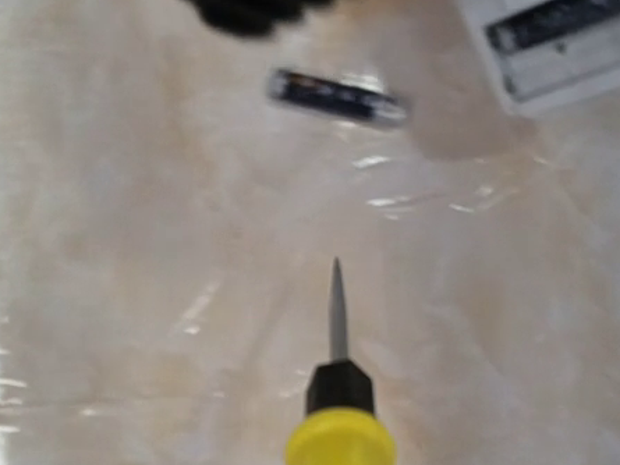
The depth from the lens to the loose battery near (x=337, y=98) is twenty-one centimetres.
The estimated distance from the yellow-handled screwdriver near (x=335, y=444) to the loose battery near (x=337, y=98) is thirteen centimetres.
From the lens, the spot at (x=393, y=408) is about twenty-three centimetres away.
